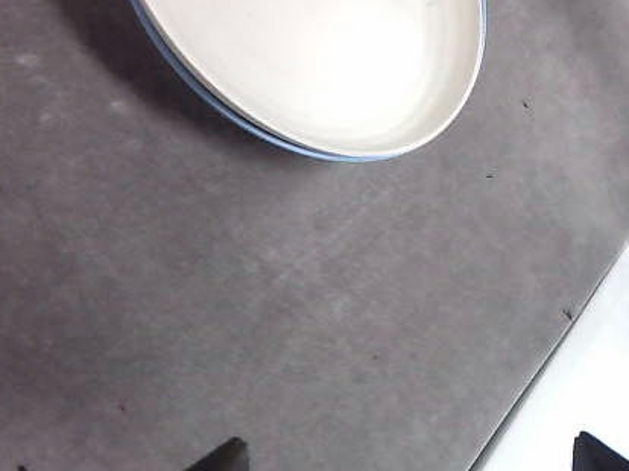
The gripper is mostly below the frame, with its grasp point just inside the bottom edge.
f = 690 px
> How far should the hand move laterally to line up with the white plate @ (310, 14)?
Laterally, the white plate @ (310, 14) lies away from the gripper tips by 60 millimetres to the left.
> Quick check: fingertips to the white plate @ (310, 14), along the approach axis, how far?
Only counting the approach direction, the white plate @ (310, 14) is forward of the fingertip plane by 325 millimetres.
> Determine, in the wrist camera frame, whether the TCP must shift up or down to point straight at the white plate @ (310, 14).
In image space, the end effector points at the white plate @ (310, 14) after moving up.
